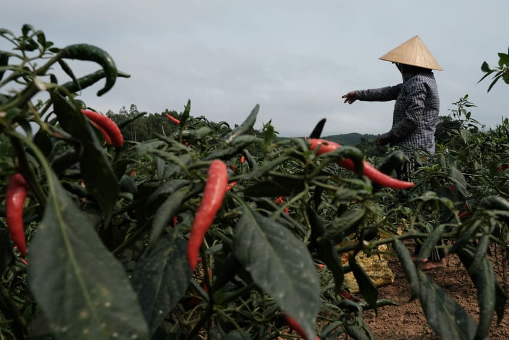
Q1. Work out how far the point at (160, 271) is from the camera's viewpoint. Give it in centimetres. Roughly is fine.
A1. 174 centimetres

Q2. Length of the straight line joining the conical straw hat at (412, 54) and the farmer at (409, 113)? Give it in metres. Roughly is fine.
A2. 0.48 metres

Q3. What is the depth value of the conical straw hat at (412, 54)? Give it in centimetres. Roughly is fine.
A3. 491 centimetres

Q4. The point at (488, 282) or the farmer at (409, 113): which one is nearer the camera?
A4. The point at (488, 282)

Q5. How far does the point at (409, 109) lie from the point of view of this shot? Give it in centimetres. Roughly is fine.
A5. 469 centimetres

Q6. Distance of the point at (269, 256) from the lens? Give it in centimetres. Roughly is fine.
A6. 166 centimetres

